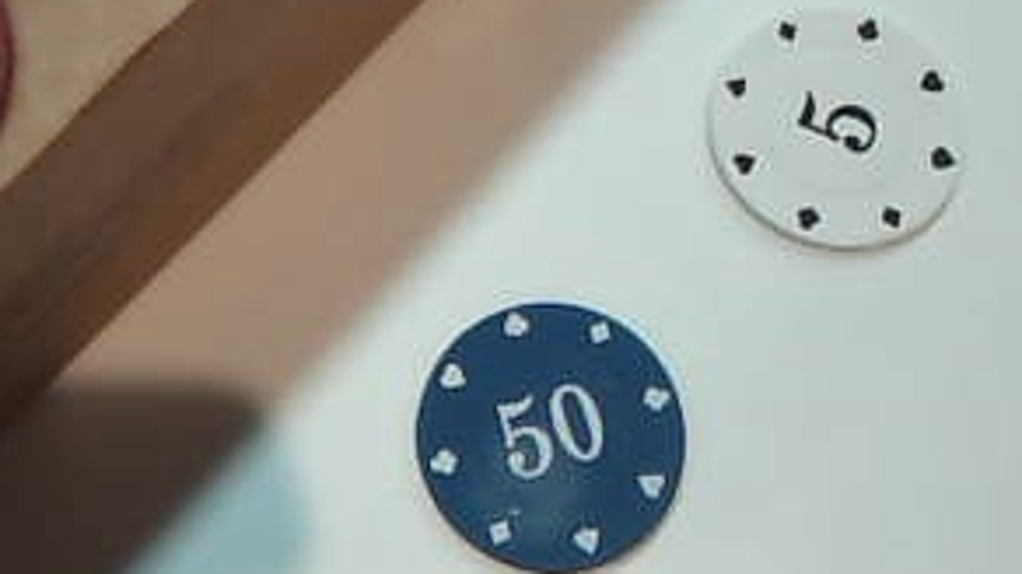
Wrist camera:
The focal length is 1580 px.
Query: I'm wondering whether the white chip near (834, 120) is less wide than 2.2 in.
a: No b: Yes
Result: b
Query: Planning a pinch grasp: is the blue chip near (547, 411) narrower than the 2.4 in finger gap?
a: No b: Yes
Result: b
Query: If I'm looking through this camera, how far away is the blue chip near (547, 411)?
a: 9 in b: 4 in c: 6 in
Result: a
